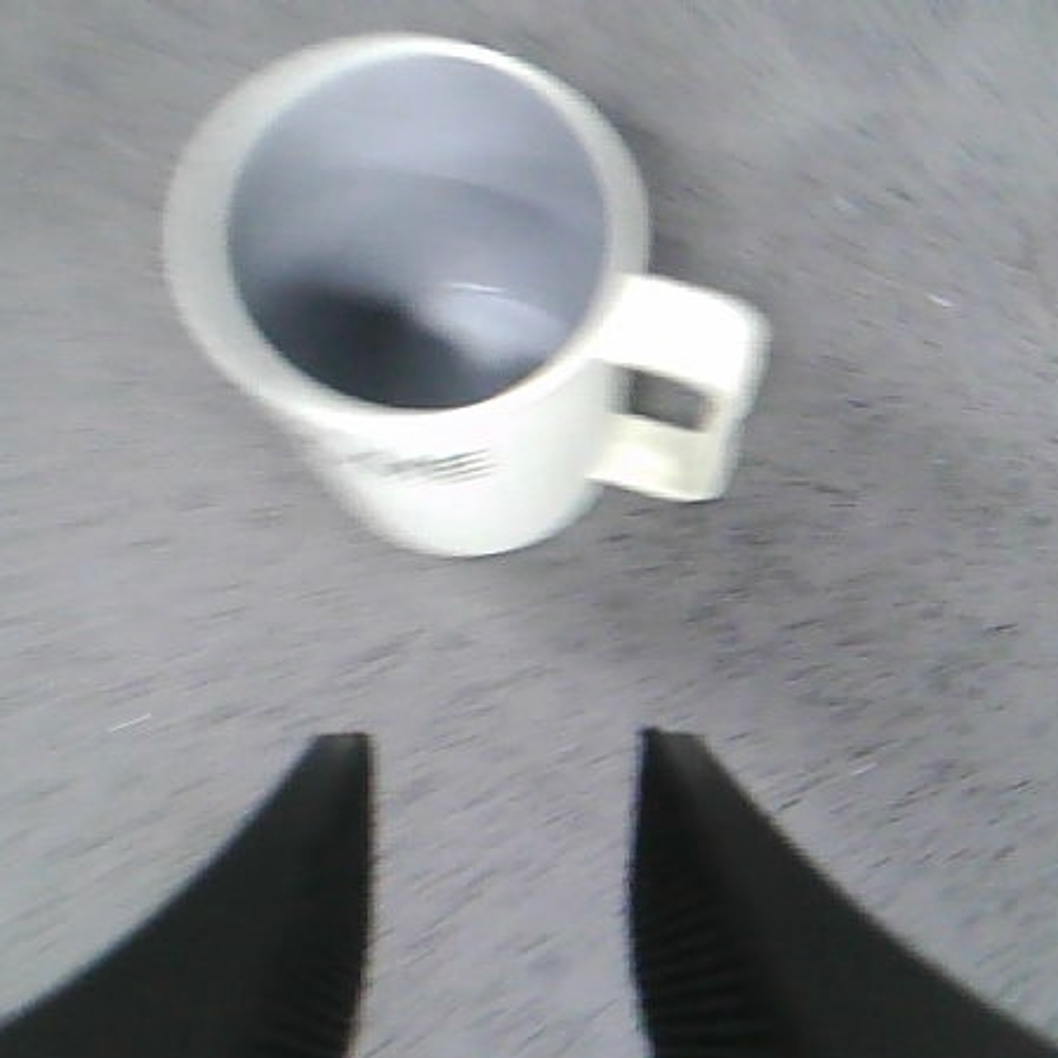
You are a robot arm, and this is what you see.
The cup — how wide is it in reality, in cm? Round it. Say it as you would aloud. Nine centimetres.
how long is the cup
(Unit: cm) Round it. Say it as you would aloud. Thirteen centimetres.
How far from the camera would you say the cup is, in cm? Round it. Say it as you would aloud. Twenty-eight centimetres.
